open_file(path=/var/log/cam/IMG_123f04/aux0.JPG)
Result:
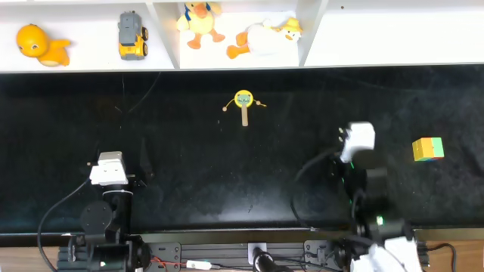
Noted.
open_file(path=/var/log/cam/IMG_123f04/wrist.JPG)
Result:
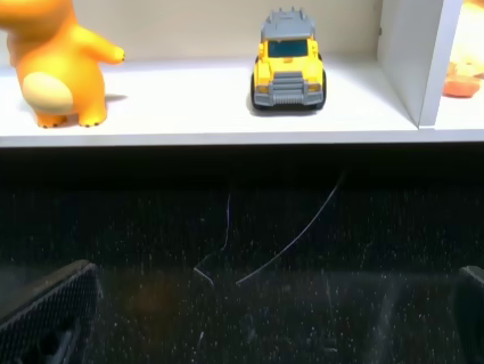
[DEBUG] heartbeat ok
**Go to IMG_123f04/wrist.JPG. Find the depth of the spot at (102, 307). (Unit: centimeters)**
About 28.1 centimetres from the camera.

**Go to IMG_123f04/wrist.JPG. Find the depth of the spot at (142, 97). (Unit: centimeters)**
The spot at (142, 97) sits about 38.4 centimetres away.

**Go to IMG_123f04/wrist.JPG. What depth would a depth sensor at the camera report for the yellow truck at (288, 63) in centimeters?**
30.8 centimetres or so.

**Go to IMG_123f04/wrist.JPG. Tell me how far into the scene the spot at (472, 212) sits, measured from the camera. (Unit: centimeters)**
Roughly 34.0 centimetres.

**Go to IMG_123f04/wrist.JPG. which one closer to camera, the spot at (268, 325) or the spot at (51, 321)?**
The spot at (51, 321).

